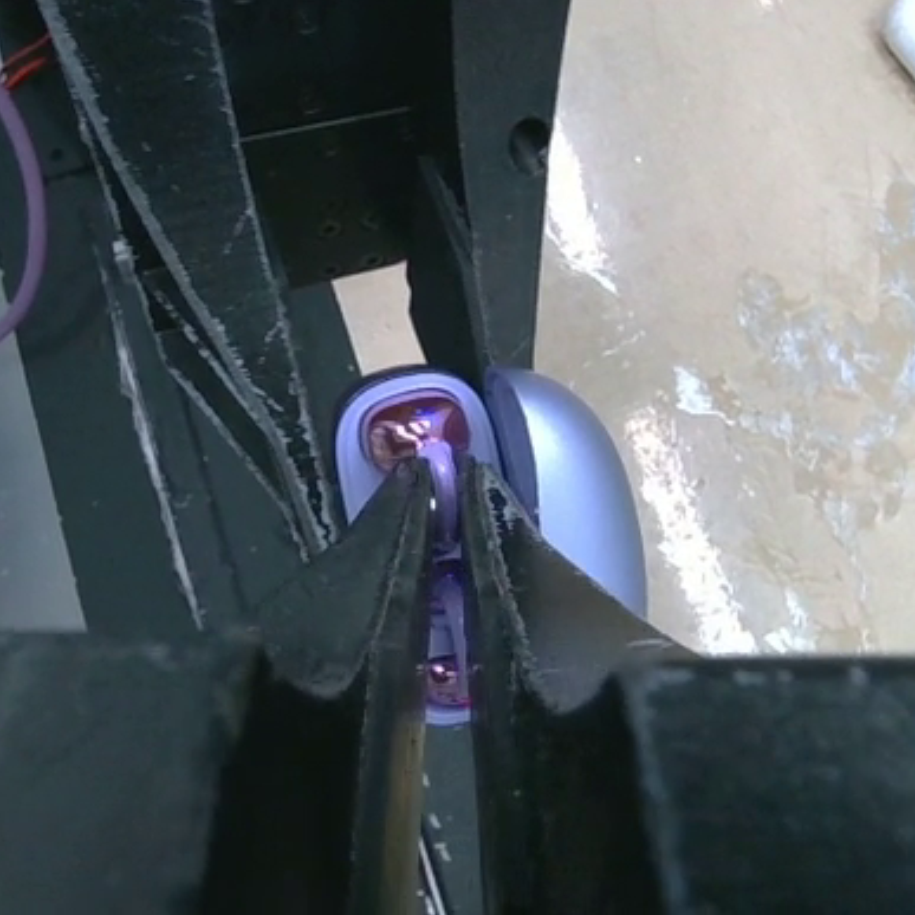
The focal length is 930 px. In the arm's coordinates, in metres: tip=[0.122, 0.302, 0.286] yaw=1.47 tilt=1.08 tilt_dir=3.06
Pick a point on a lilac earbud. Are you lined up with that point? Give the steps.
Lilac earbud: pixel (438, 485)
Going straight down, the gripper lands at: (445, 476)
Error right in the picture ≈ -0.001 m
Error up in the picture ≈ -0.002 m
Picture right, in the arm's axes = (cos(yaw), sin(yaw)) = (cos(1.47), sin(1.47)) = (0.101, 0.995)
Picture up, in the arm's axes = (-sin(yaw), cos(yaw)) = (-0.995, 0.101)
Move = error right * picture right + error up * picture up = -0.001 * (0.101, 0.995) + (-0.002) * (-0.995, 0.101) = (0.002, -0.001) m
New position = tip + move = (0.122, 0.302) + (0.002, -0.001) = (0.124, 0.301) m
Distance to move = sqrt(0.002^2 + (-0.001)^2) = 0.002 m
Lined up (within 0.02 m)? 0.002 < 0.02, so yes
